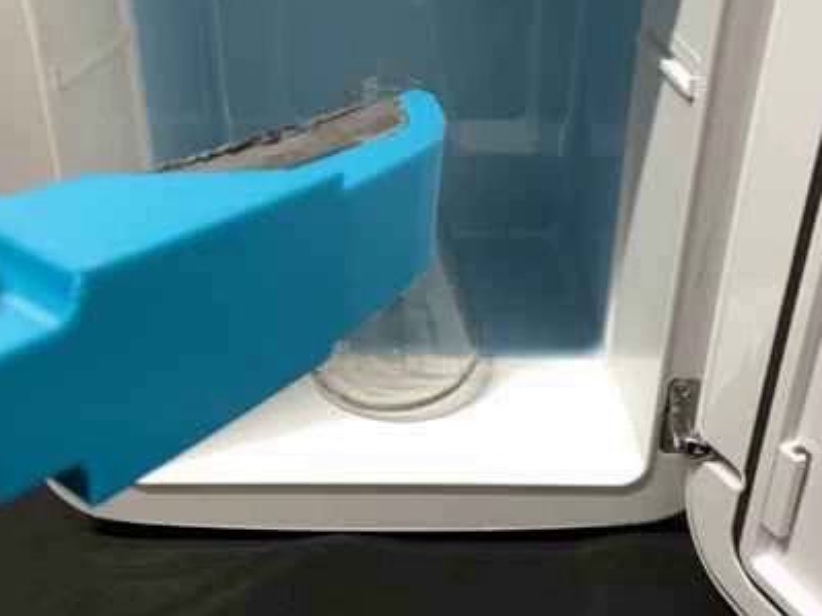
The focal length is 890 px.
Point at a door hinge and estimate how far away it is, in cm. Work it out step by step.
Location: (682, 439)
Edge pixels: (688, 378), (688, 456)
Size in the image = 456 - 378 = 78 px
Physical size: about 2.8 cm
Distance = focal length * physical size / size in the image = 890 * 2.8 / 78 = 31.9 cm
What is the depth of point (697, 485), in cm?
33.4
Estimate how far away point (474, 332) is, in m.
0.405
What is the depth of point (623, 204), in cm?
37.9
